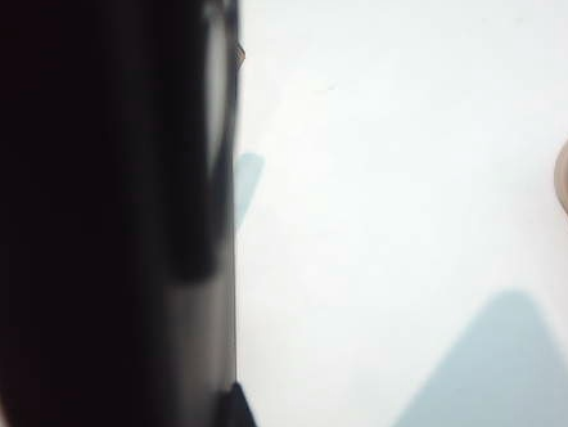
Can you tell how far the surface at column 246, row 41 is from the camera? (in inches) Number only.
20.0
How far apart are the surface at column 447, row 67 and the surface at column 423, row 382 in real space, point to point? (in inches) Number only.
7.9
How far from the camera would you say the surface at column 327, row 419 is? (in inches) Number only.
11.3
Looking at this photo, would you say the surface at column 423, row 382 is nearer to the camera than the surface at column 447, row 67?
Yes.
Need depth of the surface at column 523, row 154 from the camera. (in inches) Number only.
12.3
Which is nearest the camera out of the surface at column 382, row 12 and the surface at column 460, row 291?
surface at column 460, row 291
